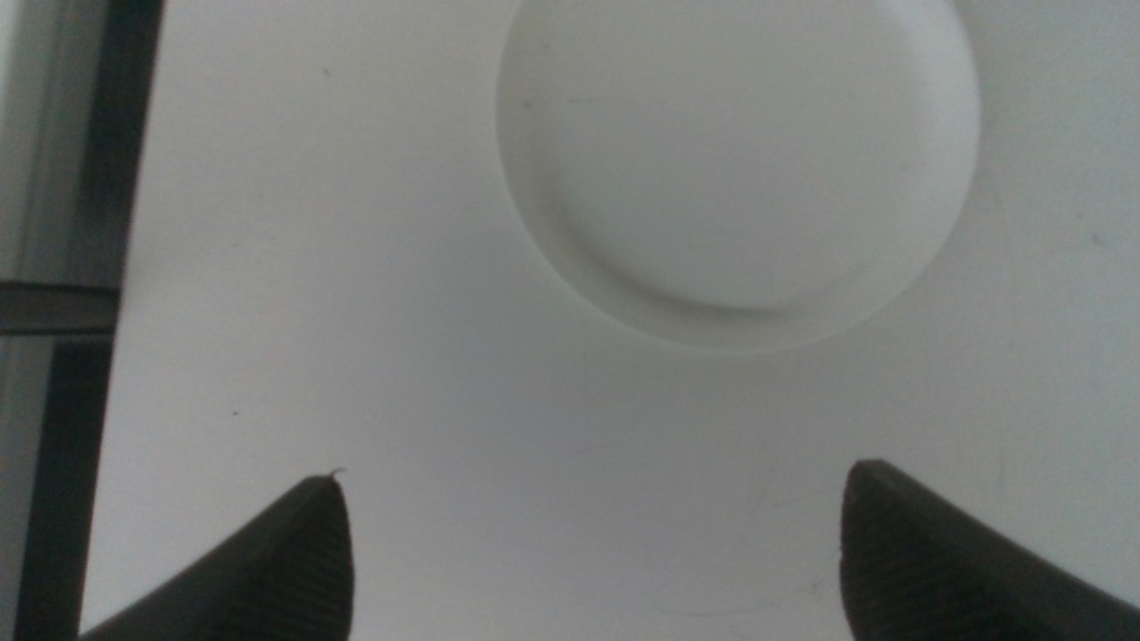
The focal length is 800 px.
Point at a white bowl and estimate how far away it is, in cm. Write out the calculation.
Pixel: (740, 164)
Endpoints: (506, 177), (971, 177)
Size in the image = 971 - 506 = 465 px
True size ≈ 18.0 cm
Depth = focal length · true size / size in the image = 800 · 18.0 / 465 = 31.0 cm
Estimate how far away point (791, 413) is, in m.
0.311
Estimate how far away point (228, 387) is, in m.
0.299
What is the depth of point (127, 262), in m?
0.299
